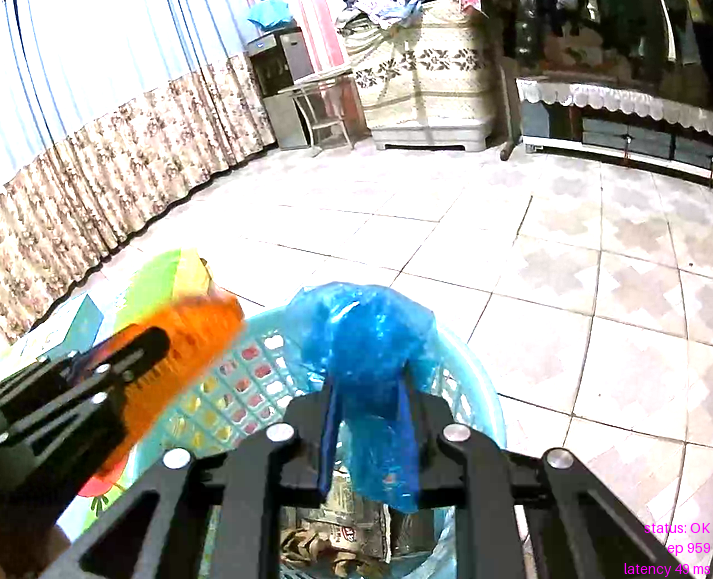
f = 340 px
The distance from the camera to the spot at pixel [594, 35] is 1.08 m.
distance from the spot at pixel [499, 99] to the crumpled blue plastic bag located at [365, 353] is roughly 2.04 m
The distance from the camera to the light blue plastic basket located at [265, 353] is 0.29 m.
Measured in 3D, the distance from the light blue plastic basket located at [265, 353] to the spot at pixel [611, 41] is 1.98 m.
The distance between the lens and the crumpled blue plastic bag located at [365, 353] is 0.11 m.
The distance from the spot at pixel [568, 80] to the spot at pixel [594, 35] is 0.39 m.
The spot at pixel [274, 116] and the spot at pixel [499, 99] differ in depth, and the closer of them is the spot at pixel [499, 99].
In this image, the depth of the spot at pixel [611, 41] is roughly 0.99 m.
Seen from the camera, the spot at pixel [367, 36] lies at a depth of 1.53 m.
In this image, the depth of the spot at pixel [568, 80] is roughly 1.21 m.
